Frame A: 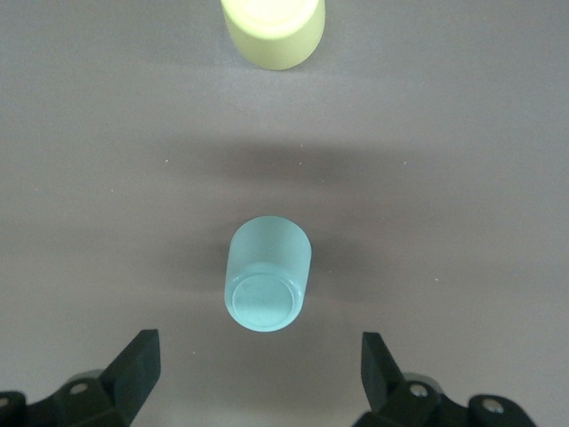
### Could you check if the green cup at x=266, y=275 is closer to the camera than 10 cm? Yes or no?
no

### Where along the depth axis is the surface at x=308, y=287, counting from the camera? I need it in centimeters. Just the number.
33.2

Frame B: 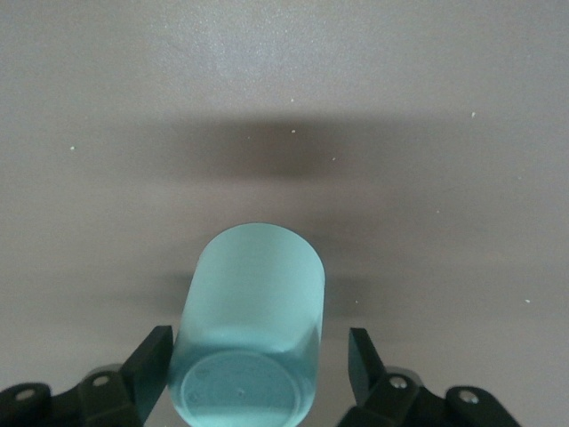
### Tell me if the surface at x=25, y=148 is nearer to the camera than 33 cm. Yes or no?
yes

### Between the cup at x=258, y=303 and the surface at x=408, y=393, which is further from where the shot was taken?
cup at x=258, y=303

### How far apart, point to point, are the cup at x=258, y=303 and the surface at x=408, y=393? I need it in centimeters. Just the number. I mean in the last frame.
6.0

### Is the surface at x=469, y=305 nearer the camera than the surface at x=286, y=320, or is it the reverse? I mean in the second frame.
surface at x=286, y=320

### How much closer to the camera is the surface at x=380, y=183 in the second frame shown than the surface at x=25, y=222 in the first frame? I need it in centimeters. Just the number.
13.6

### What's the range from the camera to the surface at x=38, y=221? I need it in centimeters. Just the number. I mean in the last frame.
19.2

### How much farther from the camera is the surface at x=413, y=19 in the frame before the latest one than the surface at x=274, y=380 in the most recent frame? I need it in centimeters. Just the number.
13.9

